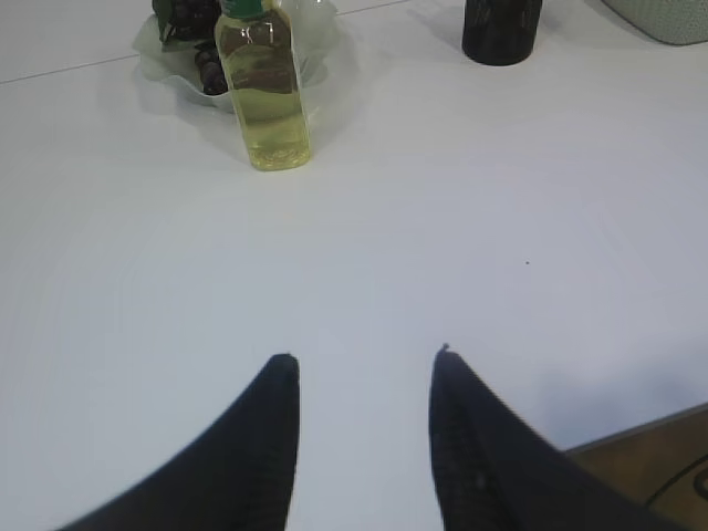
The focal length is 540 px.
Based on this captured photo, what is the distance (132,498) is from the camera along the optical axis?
0.225 feet

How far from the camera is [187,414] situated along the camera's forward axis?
37.3 cm

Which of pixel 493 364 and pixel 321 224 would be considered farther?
pixel 321 224

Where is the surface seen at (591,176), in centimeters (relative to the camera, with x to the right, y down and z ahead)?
(21.1, -6.4, 48.8)

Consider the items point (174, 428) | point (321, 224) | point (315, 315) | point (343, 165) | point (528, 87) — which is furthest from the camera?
point (528, 87)

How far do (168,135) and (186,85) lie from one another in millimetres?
60

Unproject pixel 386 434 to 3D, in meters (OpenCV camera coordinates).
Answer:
(0.021, 0.121, 0.356)

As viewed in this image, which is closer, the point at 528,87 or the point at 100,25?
the point at 528,87

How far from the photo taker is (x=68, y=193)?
51.9cm

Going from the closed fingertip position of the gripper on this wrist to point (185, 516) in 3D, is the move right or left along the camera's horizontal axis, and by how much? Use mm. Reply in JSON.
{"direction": "left", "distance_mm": 22}

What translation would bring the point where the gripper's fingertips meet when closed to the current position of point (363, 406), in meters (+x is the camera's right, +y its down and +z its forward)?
(0.004, 0.076, 0.248)

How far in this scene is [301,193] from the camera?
499 millimetres

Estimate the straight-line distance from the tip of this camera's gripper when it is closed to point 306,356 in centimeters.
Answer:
28.0

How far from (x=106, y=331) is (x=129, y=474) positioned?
0.12 m

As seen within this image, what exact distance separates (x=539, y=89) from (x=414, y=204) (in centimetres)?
21.2

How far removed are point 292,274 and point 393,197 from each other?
0.12 metres

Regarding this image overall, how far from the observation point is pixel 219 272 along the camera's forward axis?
1.468 feet

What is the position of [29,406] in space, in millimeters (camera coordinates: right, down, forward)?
(-228, 111, 385)

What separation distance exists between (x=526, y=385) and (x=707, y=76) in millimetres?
418

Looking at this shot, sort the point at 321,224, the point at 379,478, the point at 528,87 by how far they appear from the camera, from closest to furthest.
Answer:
the point at 379,478
the point at 321,224
the point at 528,87

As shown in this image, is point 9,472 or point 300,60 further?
point 300,60

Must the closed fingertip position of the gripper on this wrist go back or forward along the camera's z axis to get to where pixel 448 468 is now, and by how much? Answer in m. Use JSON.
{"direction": "back", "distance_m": 0.019}

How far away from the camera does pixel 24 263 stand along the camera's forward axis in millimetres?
467

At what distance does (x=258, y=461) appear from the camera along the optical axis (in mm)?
80

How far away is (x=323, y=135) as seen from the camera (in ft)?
1.80

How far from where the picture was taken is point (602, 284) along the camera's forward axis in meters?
0.42

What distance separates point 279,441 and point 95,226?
45.2 centimetres
